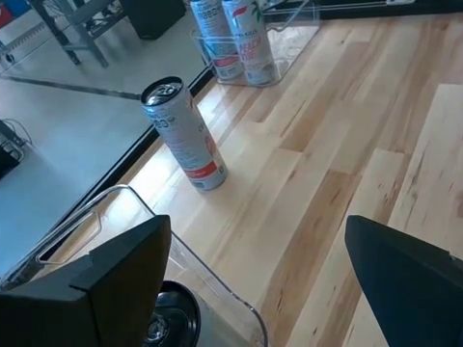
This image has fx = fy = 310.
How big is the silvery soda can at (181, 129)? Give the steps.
True span ≈ 15.9 cm
Edges: (157, 82), (211, 189)
Span in the image = √((211 - 157)² + (189 - 82)²) = 120 px
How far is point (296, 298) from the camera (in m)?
0.314
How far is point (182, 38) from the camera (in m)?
3.299
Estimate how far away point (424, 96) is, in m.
0.435
